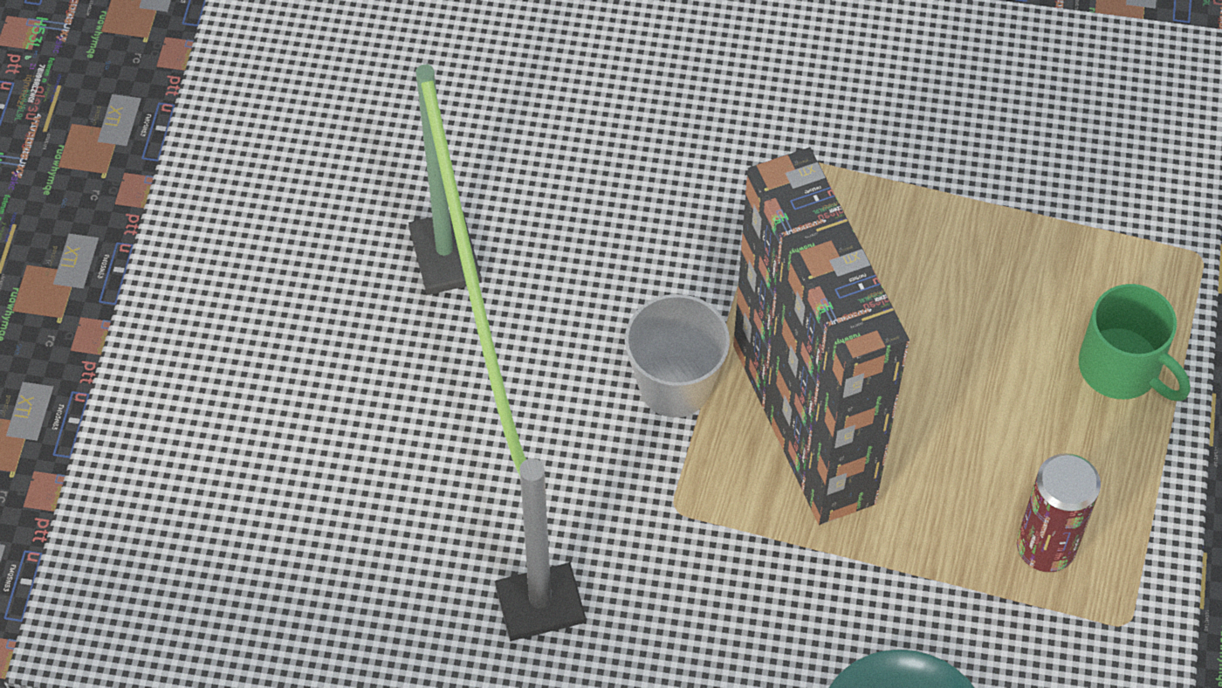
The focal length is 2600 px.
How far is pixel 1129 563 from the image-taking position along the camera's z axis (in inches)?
89.57

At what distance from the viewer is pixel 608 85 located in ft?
8.278

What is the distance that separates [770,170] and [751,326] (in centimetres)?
21.0

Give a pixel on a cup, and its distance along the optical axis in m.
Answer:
[676, 353], 2.368 m

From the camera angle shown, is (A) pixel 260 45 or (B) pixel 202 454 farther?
(A) pixel 260 45

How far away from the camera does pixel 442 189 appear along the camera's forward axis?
2315mm

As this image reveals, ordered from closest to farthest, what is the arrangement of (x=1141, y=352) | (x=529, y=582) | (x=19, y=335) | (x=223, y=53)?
(x=529, y=582) < (x=1141, y=352) < (x=223, y=53) < (x=19, y=335)

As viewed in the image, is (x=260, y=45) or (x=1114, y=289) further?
(x=260, y=45)

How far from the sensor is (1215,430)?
10.810 ft

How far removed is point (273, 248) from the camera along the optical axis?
7.984 ft

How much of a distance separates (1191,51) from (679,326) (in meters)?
0.609

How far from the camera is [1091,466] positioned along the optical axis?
7.127 ft

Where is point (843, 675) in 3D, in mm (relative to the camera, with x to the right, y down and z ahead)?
(197, 281, 2206)

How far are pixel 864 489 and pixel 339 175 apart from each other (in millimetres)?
596

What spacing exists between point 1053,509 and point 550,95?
2.202 ft

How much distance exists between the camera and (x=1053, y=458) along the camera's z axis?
2176 millimetres

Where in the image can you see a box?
(817,335)

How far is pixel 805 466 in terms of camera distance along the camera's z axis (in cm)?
226.8

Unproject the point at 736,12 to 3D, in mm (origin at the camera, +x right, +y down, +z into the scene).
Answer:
(123, -327, 2565)
